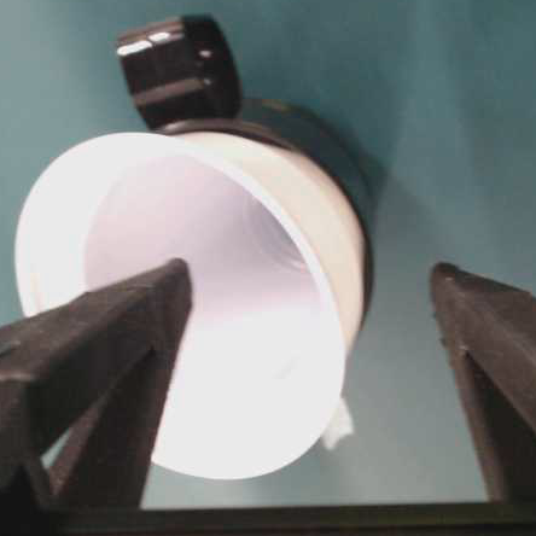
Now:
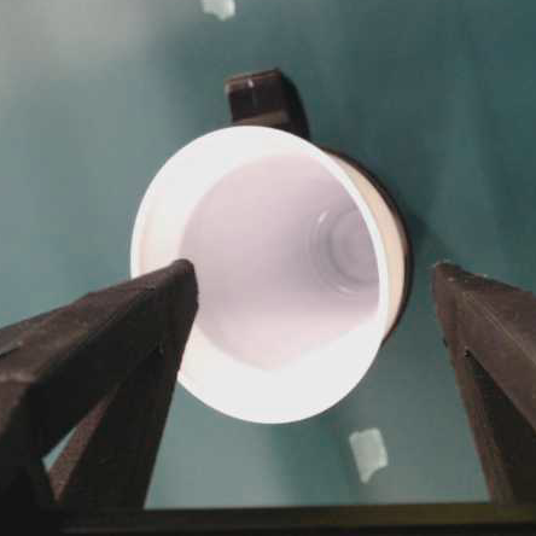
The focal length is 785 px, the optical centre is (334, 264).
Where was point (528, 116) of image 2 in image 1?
[509, 38]
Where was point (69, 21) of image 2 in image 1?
out of view
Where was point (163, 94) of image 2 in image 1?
[57, 21]
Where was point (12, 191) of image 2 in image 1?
out of view
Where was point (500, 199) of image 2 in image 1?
[475, 141]
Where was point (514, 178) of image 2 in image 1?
[492, 115]
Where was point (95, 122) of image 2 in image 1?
out of view
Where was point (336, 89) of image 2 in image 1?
[271, 10]
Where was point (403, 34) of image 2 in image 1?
out of view
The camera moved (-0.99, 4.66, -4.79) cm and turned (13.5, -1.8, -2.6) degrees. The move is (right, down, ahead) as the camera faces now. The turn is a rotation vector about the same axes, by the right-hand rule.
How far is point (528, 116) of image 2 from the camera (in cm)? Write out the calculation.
In image 1: (509, 38)
Lens distortion: small
With the camera's turn undone = (509, 38) rotated by (-13.5, 1.8, 2.6) degrees = (534, 236)
Disparity in y = 236 - 116 = 120 px
Pixels from centre = 236 - 264 = -28 px
Depth = (focal length × move down - pixels from centre × move ahead) / disparity = (785 × 4.66 - (-28) × (-4.79)) / 120 = (3658.1 - 134.12) / 120 = 3523.98 / 120 = 29.4 cm
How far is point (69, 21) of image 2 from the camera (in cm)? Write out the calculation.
In image 1: out of view, so can't triangulate
Estimated depth ≈ 31.1 cm
